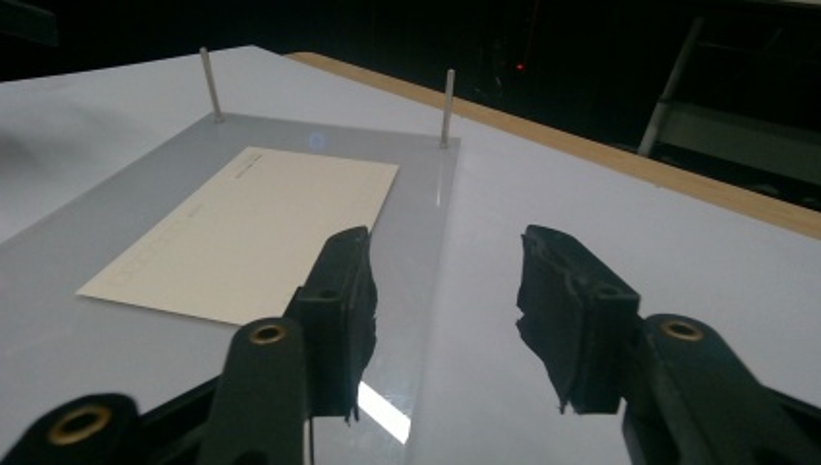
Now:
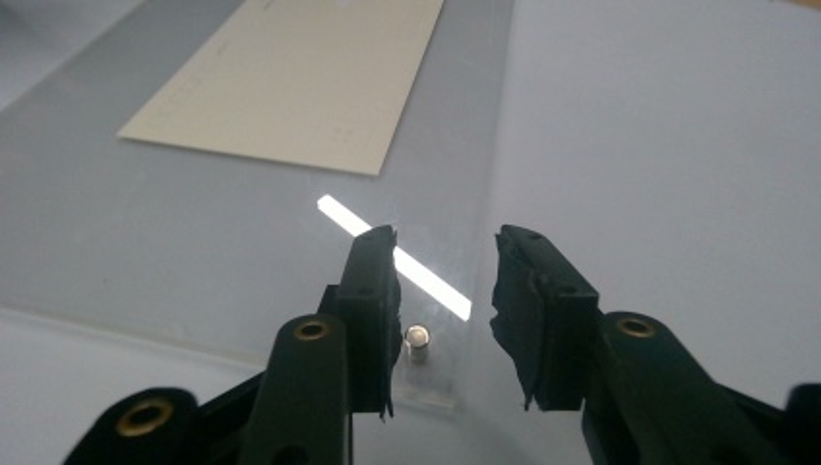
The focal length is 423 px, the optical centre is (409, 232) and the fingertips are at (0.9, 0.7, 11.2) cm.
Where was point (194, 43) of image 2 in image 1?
[168, 205]
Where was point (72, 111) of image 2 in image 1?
[36, 268]
